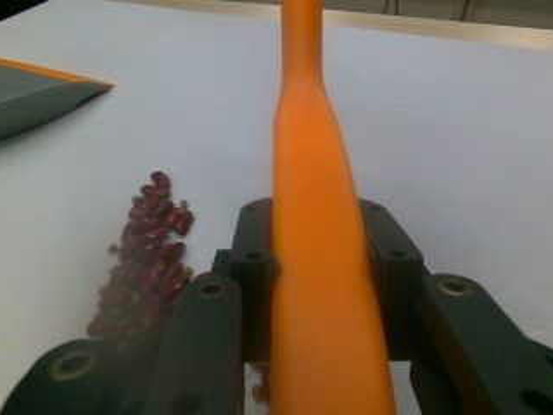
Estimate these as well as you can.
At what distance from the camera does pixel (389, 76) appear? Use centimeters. Pixel (389, 76) sits 28 cm from the camera.
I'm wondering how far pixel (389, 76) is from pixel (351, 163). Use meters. Going straight from pixel (351, 163) to pixel (389, 76) covers 0.11 m.
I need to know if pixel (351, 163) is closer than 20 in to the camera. Yes
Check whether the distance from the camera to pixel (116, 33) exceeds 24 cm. Yes
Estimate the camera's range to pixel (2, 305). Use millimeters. From where the picture was taken, pixel (2, 305) is about 161 mm away.
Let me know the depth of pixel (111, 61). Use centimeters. The depth of pixel (111, 61) is 34 cm.
